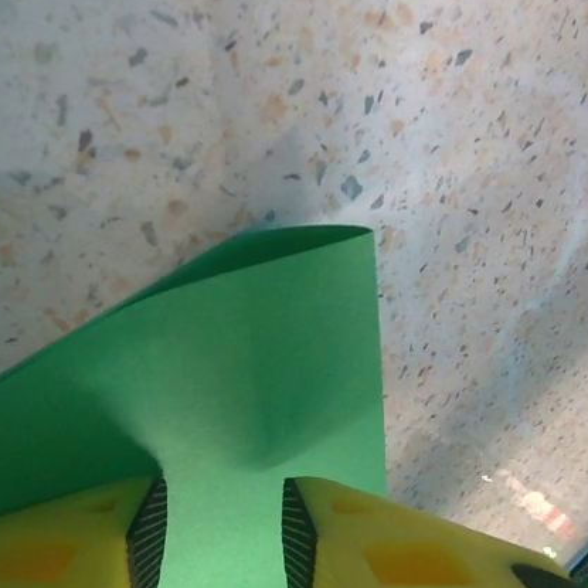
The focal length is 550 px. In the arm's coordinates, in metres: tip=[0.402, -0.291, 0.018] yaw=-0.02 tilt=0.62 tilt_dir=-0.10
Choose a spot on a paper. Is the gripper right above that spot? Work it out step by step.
Paper: pixel (231, 380)
Spot straight below the gripper: (213, 491)
Gap right in the picture ≈ 0.004 m
Gap up in the picture ≈ 0.022 m
Picture right, in the arm's axes = (cos(yaw), sin(yaw)) = (cos(-0.02), sin(-0.02)) = (1.000, -0.020)
Picture up, in the arm's axes = (-sin(yaw), cos(yaw)) = (0.020, 1.000)
Move = gap right * picture right + gap up * picture up = 0.004 * (1.000, -0.020) + 0.022 * (0.020, 1.000) = (0.004, 0.022) m
New position = tip + move = (0.402, -0.291) + (0.004, 0.022) = (0.406, -0.269) m
Length of the move = sqrt(0.004^2 + 0.022^2) = 0.022 m
Lined up (within 0.02 m)? 0.022 >= 0.02, so no
